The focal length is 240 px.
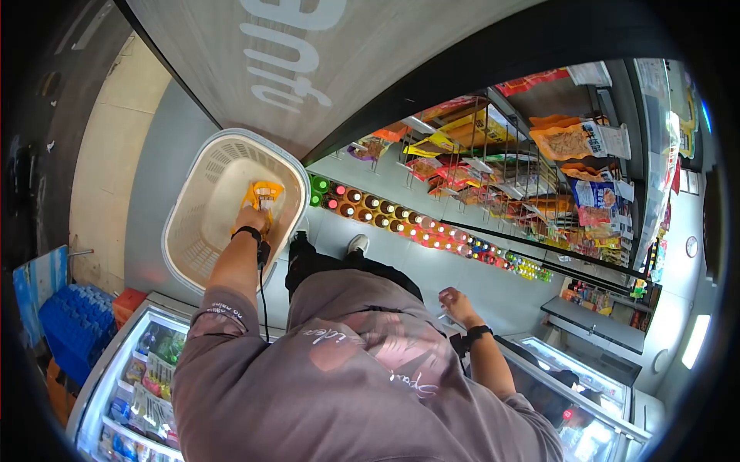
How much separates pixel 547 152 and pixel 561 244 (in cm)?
144.0

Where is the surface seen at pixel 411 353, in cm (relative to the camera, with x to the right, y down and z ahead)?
(6.8, 17.6, 28.6)

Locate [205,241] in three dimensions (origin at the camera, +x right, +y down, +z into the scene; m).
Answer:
(-0.552, 0.057, 0.702)

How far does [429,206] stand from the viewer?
144.6 cm

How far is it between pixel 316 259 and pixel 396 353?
2.040 feet

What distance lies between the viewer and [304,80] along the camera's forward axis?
0.701 ft

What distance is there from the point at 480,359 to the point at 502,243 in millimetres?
1800

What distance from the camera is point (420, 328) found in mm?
350

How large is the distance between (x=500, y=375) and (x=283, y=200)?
0.788 metres

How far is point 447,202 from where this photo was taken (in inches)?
58.25

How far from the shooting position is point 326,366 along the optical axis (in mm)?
203

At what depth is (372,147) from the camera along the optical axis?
1095 mm

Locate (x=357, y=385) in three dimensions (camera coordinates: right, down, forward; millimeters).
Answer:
(-4, 154, 190)

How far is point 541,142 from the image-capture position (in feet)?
1.599

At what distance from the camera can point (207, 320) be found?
0.733 feet

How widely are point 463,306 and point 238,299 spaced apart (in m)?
0.520

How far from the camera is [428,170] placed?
128.9 centimetres
